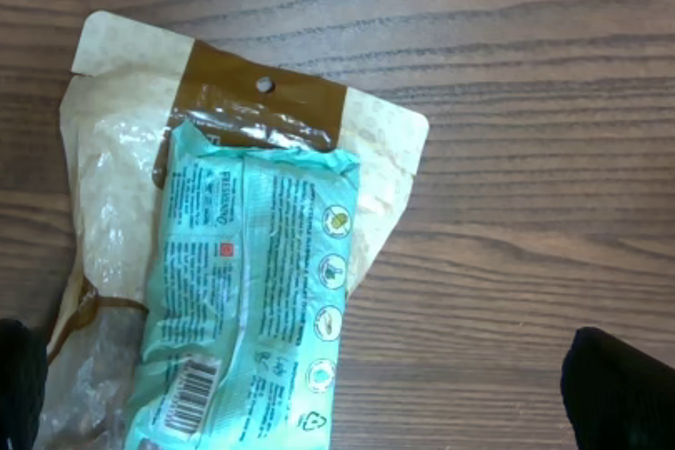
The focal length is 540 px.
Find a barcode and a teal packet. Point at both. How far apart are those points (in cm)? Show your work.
Barcode: pixel (189, 402), depth ≈ 19.5 cm
Teal packet: pixel (234, 390), depth ≈ 19.8 cm
Gap in the image plane ≈ 1.6 cm
Depth gap = 19.8 - 19.5 = 0.3 cm
Distance = √(gap in the image plane² + depth gap²) = √(1.6² + 0.3²) = 1.6 cm
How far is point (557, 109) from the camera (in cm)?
26.2
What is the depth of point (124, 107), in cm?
20.9
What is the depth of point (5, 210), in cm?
22.5
